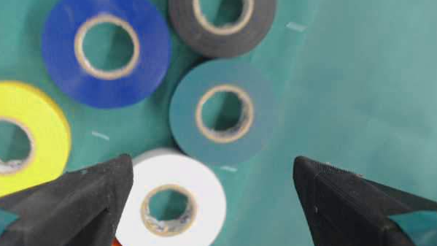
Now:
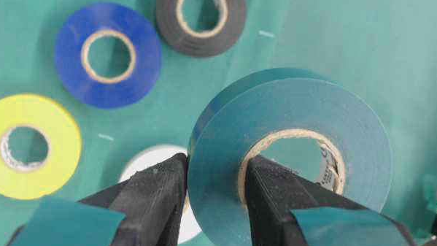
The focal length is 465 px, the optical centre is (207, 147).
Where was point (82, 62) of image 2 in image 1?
[76, 50]
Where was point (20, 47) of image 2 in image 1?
[4, 27]
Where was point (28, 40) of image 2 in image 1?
[13, 19]
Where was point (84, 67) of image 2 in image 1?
[78, 57]
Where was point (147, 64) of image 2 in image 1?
[152, 60]
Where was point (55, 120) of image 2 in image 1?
[40, 118]
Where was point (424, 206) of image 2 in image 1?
out of view
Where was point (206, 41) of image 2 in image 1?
[228, 38]
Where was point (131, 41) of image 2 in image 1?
[136, 32]
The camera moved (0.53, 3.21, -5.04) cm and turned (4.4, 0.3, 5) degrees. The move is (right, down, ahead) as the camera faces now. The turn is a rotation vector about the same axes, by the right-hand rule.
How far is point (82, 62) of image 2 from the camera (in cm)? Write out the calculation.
Same point in image 1: (76, 50)
Lens distortion: small
Corrected for the turn = (76, 50) rotated by (-4.4, -0.3, -5) degrees = (69, 98)
Parallax in y = 98 - 62 = 36 px
Pixels from centre = 98 - 147 = -49 px
Depth = (focal length * move down - pixels from centre * move ahead) / parallax = (465 * 3.21 - (-49) * (-5.04)) / 36 = (1492.65 - 246.96) / 36 = 1245.69 / 36 = 34.6 cm
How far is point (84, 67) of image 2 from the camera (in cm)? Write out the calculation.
Same point in image 1: (78, 57)
Lens distortion: small
Corrected for the turn = (78, 57) rotated by (-4.4, -0.3, -5) degrees = (71, 105)
Parallax in y = 105 - 67 = 38 px
Pixels from centre = 105 - 147 = -42 px
Depth = (focal length * move down - pixels from centre * move ahead) / parallax = (465 * 3.21 - (-42) * (-5.04)) / 38 = (1492.65 - 211.68) / 38 = 1280.97 / 38 = 33.7 cm
